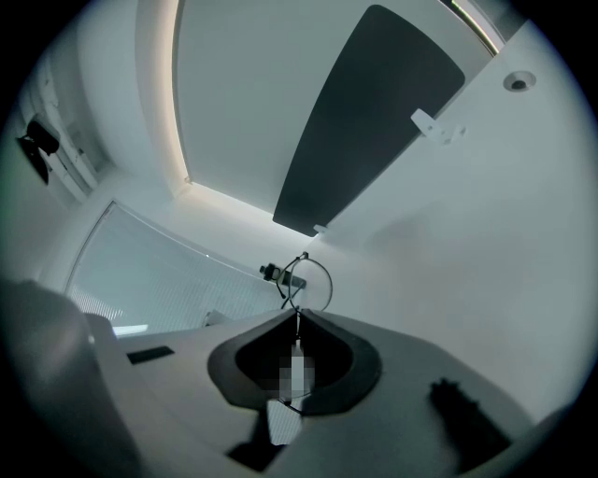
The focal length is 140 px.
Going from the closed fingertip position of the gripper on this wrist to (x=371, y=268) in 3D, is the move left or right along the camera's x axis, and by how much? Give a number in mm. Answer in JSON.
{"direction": "right", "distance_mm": 171}

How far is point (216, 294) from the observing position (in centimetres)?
70.5

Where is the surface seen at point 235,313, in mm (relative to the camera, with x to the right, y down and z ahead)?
(-352, 426, 693)

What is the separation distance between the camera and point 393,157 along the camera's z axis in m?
0.31

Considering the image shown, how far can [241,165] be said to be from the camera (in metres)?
0.71

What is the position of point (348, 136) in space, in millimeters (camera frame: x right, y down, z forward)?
(121, -250, 299)

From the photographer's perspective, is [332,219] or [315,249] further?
[315,249]

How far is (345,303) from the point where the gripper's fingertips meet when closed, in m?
0.28

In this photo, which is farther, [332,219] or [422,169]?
[332,219]

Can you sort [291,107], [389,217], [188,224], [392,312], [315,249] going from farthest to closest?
[188,224], [315,249], [291,107], [389,217], [392,312]

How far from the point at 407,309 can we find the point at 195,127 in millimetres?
1068

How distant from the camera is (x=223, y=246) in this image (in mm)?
824

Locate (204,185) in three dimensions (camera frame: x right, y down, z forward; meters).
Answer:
(-0.714, -0.388, 0.910)

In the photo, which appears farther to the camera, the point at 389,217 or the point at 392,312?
the point at 389,217

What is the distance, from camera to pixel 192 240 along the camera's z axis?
2.580ft

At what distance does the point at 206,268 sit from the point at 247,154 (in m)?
0.69

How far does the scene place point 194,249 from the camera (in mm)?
762

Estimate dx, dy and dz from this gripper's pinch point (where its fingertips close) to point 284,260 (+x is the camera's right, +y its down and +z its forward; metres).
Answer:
(-0.086, 0.099, 0.771)

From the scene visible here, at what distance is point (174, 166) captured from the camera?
0.73 meters

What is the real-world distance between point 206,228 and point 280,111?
79.9cm

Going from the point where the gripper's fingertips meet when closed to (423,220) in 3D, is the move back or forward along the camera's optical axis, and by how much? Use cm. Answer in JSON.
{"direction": "forward", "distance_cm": 9.7}

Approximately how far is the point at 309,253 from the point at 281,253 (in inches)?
8.43

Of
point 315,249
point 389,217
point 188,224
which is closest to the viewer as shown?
point 389,217

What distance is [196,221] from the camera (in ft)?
2.73

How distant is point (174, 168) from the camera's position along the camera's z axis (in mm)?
739

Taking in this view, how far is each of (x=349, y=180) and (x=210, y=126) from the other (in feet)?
2.37

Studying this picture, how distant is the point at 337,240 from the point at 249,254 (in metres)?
0.57
